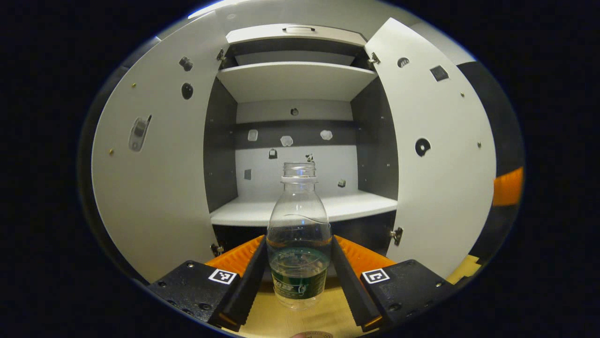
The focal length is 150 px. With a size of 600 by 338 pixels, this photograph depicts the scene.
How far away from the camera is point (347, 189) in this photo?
0.589 meters

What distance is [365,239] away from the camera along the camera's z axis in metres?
0.468

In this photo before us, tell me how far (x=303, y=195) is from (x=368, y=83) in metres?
0.515

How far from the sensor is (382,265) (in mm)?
74

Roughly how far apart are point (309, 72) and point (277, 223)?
17.82 inches

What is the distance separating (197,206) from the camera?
0.231 metres

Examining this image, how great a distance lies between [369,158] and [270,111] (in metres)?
0.425

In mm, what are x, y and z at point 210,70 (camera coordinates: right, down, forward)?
(-214, -275, 231)

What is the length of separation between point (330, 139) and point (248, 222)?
17.80 inches

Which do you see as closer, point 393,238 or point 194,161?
point 194,161

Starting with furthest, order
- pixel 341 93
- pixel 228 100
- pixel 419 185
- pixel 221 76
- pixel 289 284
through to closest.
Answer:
1. pixel 341 93
2. pixel 228 100
3. pixel 221 76
4. pixel 419 185
5. pixel 289 284

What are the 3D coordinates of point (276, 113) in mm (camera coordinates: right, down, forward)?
(-91, -259, 545)

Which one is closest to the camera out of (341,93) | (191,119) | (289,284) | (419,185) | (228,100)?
(289,284)

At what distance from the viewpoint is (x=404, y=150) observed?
289mm

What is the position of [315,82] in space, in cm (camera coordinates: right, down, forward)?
(5.3, -33.7, 41.9)

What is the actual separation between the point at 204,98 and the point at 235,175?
35.3 cm

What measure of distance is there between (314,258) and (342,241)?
36 millimetres

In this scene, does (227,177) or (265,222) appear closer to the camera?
(265,222)

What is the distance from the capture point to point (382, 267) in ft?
0.211

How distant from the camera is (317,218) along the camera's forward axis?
0.114 metres

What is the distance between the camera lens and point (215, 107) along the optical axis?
0.332 meters

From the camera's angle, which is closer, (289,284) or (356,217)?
(289,284)

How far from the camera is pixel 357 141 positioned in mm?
567
